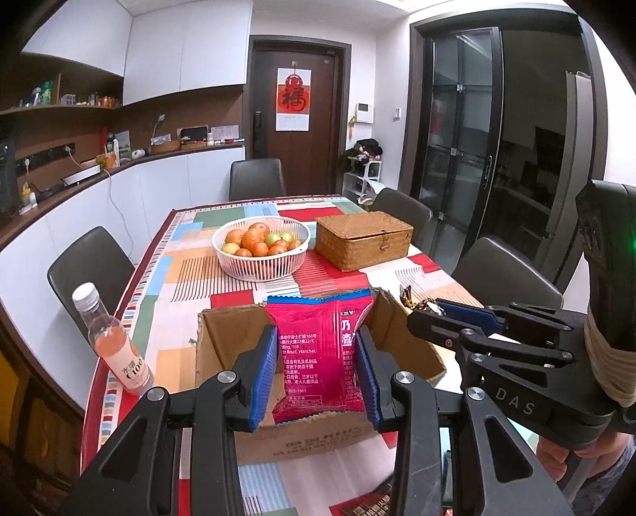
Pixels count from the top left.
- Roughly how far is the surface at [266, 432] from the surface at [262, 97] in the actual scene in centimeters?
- 249 cm
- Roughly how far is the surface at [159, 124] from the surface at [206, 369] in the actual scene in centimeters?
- 225 cm
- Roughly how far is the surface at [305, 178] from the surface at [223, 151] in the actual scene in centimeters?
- 103 cm
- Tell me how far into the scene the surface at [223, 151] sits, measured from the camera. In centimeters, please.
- 164 cm
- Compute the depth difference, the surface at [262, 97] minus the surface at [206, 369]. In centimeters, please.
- 164 cm
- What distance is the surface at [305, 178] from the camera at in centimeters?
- 246 cm
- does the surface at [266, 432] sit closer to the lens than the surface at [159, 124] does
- yes
